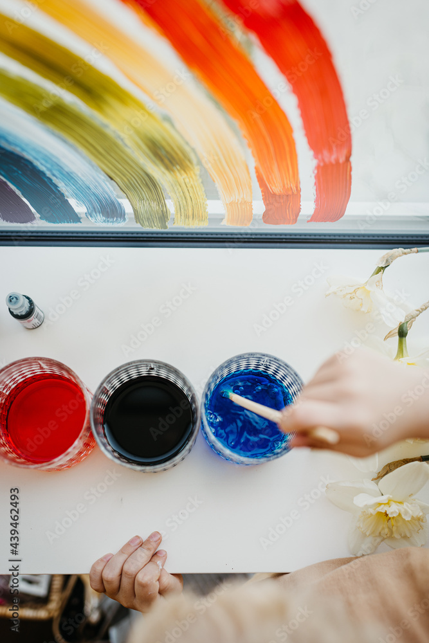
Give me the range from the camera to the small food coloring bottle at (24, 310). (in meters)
0.383 m
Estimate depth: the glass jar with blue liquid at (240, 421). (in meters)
0.374 m
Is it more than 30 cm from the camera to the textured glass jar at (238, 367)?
Yes
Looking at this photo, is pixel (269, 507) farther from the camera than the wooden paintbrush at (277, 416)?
Yes
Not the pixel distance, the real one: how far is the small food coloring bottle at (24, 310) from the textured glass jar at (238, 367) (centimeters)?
19.3 cm
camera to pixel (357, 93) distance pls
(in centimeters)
40.1 cm
